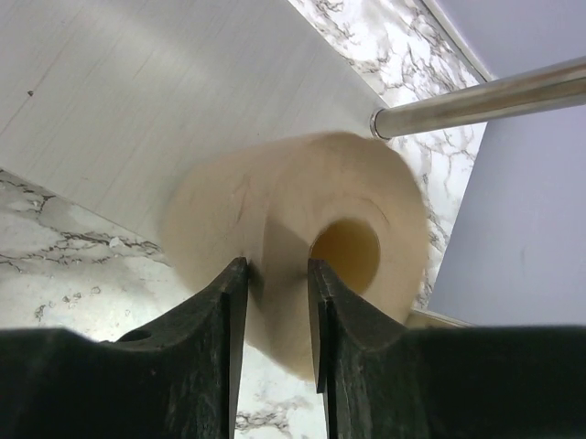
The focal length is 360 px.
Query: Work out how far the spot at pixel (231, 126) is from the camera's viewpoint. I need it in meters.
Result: 0.244 m.
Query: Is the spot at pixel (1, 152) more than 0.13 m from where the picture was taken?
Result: Yes.
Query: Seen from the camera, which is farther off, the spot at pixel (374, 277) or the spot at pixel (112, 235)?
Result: The spot at pixel (112, 235).
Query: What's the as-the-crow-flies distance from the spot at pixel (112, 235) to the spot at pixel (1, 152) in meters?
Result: 0.099 m.
